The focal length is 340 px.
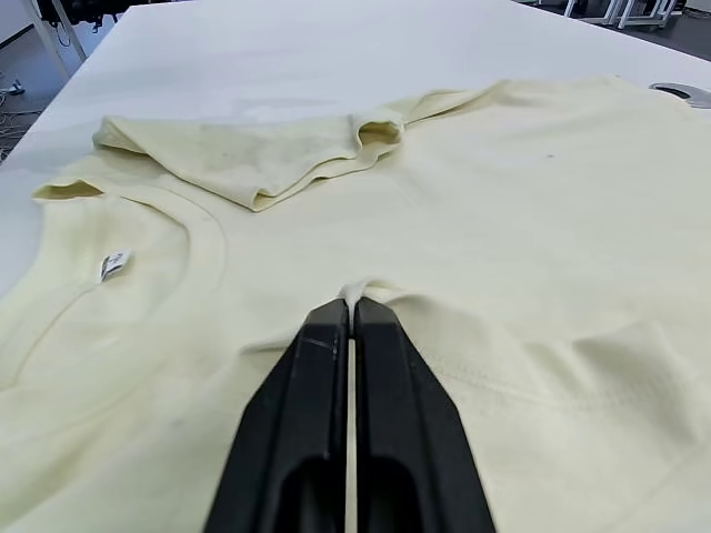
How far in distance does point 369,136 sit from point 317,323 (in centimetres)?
20.0

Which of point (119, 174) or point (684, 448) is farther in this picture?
point (119, 174)

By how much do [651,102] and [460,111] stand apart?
17.2 centimetres

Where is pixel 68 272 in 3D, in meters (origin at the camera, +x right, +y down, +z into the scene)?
(-0.139, -0.006, 0.164)

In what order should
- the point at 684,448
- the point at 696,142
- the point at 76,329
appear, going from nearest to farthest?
the point at 684,448 → the point at 76,329 → the point at 696,142

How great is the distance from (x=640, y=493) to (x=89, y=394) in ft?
0.558

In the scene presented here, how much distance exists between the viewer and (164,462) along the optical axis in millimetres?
96

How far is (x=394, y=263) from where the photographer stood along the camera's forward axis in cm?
16.3

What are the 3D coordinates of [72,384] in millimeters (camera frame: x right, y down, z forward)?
(-97, 34, 116)

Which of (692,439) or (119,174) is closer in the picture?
(692,439)

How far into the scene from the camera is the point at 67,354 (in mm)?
128

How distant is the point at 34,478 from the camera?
0.094 m

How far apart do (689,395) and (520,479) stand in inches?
2.55

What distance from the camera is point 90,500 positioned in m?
0.091

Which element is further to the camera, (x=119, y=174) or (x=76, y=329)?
(x=119, y=174)

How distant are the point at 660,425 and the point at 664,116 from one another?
29.5 centimetres

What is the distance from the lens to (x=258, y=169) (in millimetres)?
223

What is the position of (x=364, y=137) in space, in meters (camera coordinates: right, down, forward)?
(0.008, -0.106, 0.240)

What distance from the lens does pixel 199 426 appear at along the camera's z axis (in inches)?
4.00

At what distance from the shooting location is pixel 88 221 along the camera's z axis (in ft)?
0.612

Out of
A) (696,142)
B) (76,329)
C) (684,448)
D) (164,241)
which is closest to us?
(684,448)

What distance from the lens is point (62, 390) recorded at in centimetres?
11.4

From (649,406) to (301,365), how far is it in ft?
0.374
